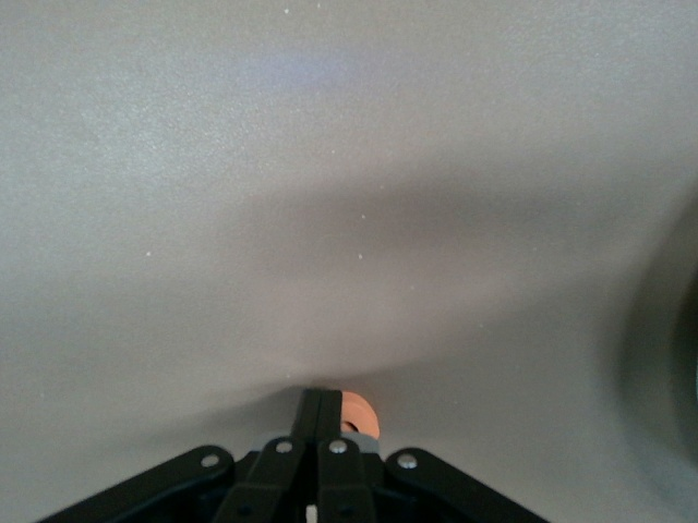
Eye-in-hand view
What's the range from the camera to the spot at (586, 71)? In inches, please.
5.5

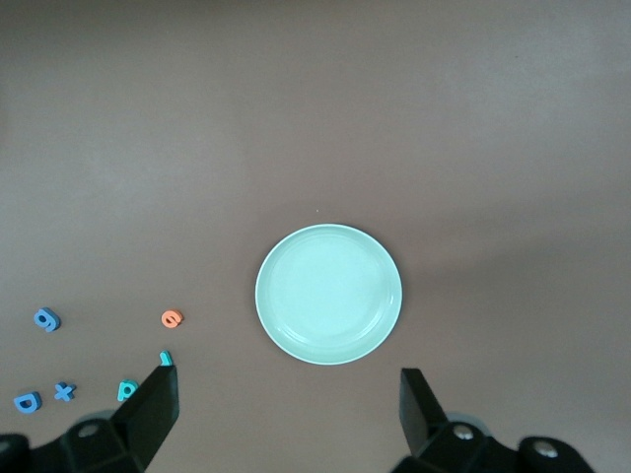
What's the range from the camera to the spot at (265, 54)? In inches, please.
19.2

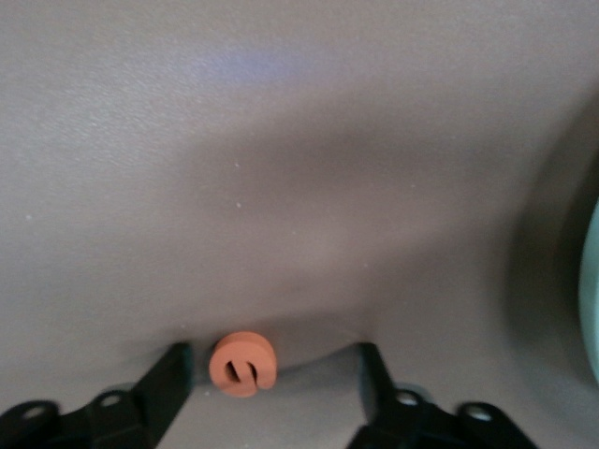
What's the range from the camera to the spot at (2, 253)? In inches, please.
5.3

